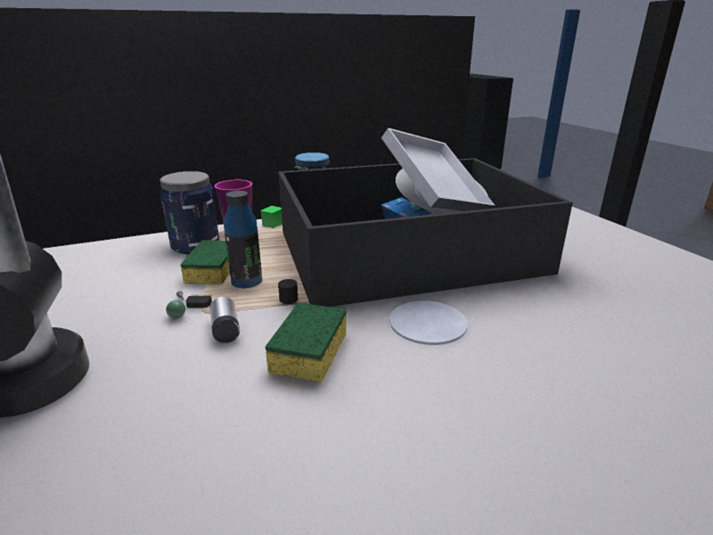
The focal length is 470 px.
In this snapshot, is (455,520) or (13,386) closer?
(455,520)

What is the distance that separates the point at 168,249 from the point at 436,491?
25.51 inches

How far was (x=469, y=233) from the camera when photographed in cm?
67.6

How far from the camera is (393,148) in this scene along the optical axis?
735 millimetres

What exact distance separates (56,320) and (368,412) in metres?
0.450

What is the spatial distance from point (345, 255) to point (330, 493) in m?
0.319

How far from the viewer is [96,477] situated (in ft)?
1.336

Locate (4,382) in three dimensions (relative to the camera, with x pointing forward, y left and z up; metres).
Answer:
(0.466, 0.348, -0.114)

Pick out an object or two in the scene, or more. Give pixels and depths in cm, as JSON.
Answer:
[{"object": "jar", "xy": [188, 209], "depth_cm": 78.7}, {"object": "sponge", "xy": [307, 341], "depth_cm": 52.5}, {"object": "plug", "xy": [199, 300], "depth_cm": 66.0}]

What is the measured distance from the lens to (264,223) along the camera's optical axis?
0.946 meters

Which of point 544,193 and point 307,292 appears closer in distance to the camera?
point 307,292

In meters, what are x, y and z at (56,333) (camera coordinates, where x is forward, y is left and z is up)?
(0.543, 0.345, -0.076)

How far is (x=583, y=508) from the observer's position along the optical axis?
38.0 centimetres

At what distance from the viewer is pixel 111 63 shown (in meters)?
1.002

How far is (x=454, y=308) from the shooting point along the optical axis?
2.148 feet

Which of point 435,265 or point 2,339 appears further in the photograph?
point 435,265

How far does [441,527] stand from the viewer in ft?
1.199

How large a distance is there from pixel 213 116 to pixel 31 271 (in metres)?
0.744
